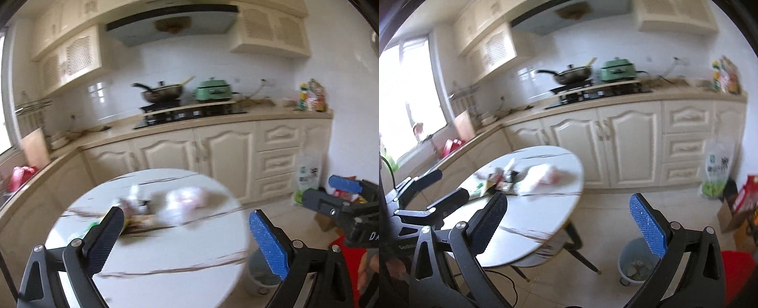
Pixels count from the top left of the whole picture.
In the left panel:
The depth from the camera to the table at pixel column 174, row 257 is 231 millimetres.
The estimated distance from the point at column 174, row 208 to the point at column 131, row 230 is 110 millimetres.
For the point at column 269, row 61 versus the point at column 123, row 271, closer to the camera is the point at column 123, row 271.
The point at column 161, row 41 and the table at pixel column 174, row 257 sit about 1622 millimetres from each other.
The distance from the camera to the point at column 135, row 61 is 1267 millimetres.
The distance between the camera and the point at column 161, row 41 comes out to 1217 millimetres.
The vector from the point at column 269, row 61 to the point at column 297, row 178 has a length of 1237 millimetres.
